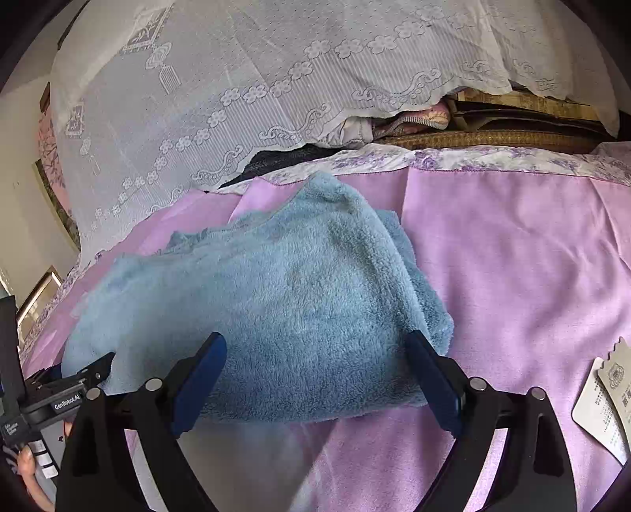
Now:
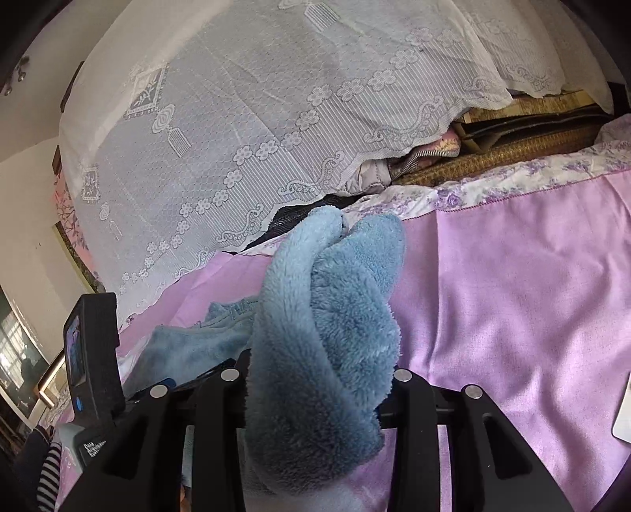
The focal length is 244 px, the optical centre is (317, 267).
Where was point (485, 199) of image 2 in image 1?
[461, 167]
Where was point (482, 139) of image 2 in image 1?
[472, 118]
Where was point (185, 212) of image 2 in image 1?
[165, 149]
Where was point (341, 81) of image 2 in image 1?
[341, 39]
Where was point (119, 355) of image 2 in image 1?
[84, 290]
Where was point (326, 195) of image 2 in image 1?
[306, 144]
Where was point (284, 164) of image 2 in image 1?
[269, 110]
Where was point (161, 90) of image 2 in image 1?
[161, 29]
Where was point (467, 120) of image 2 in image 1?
[461, 98]
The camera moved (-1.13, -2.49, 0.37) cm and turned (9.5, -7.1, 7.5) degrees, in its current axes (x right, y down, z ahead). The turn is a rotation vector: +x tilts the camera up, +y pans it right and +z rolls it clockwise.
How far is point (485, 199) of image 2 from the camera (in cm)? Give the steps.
Same point in image 1: (461, 167)
Lens distortion: too large to triangulate
Depth by eye ≈ 23.2 cm
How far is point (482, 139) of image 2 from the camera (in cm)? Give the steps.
Same point in image 1: (472, 118)
Lens distortion: too large to triangulate
Depth by eye ≈ 33.4 cm
